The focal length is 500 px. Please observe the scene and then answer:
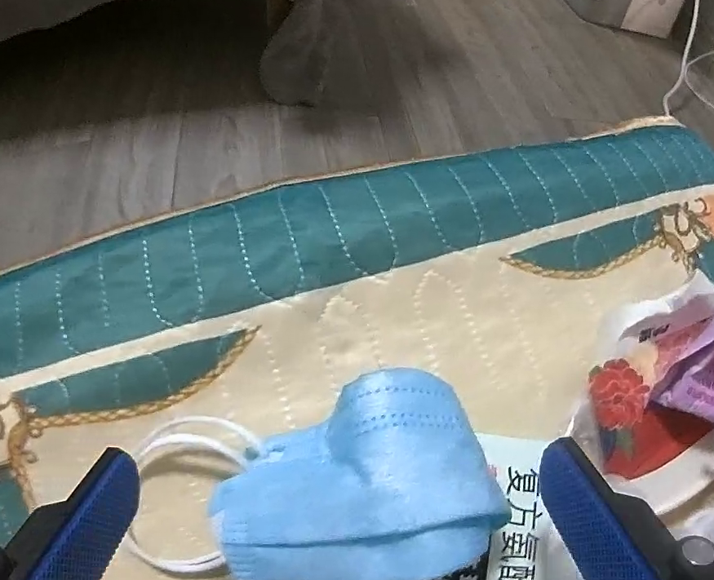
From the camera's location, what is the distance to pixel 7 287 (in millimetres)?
174

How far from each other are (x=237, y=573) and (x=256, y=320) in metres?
0.089

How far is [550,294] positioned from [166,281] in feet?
0.501

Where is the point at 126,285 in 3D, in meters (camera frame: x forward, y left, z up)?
(0.179, 0.088, 0.002)

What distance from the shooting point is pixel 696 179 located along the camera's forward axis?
235 mm

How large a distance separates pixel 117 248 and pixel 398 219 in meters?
0.114

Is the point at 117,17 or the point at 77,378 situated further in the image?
the point at 117,17

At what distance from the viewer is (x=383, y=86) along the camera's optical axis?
0.625 meters

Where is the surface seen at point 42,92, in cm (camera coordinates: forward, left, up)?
(59.4, 46.1, 29.7)

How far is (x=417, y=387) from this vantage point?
127mm

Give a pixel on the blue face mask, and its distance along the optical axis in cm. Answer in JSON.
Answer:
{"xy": [365, 496], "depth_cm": 11.1}

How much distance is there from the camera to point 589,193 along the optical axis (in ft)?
0.712

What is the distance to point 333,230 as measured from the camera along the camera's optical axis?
0.645 feet

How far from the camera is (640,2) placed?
0.754m

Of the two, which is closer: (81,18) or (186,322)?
(186,322)

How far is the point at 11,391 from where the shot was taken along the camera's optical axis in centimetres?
15.5

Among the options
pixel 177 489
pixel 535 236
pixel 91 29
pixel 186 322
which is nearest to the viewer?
pixel 177 489

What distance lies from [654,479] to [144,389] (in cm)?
18.7
